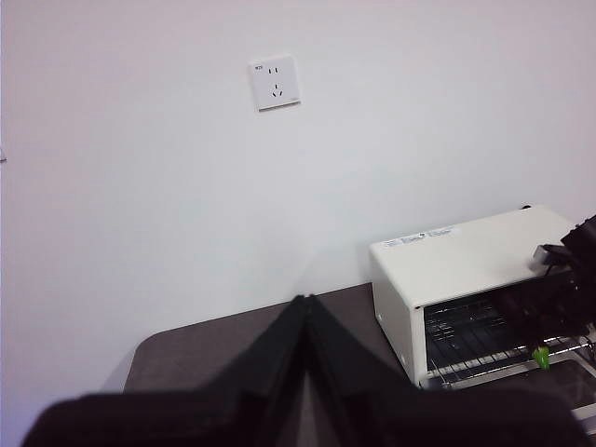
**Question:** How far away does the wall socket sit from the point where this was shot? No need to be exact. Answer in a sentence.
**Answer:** The camera is separated from the wall socket by 83 centimetres.

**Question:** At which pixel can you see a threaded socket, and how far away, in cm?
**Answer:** This photo doesn't show any threaded socket.

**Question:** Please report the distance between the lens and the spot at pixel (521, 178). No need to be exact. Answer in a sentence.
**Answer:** The depth at the spot at pixel (521, 178) is 102 centimetres.

